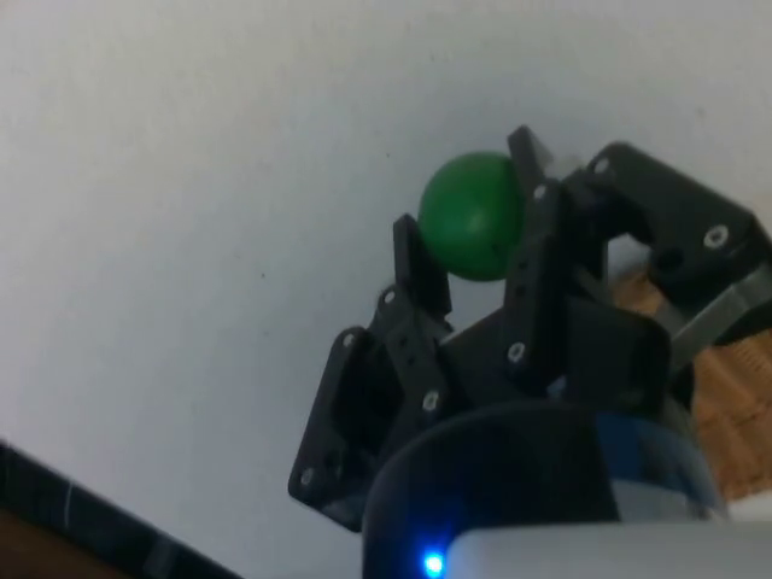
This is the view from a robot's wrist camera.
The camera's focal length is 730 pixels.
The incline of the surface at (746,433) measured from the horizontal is 62°.
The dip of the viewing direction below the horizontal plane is 48°.
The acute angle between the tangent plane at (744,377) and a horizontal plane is 2°.
